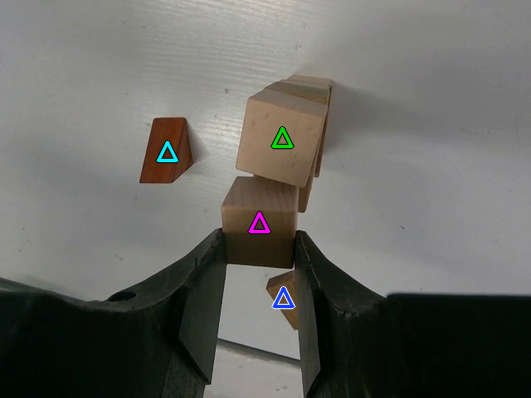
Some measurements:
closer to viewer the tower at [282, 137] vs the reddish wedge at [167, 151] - the tower
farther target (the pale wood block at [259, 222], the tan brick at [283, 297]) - the tan brick
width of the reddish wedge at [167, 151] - 3.6 cm
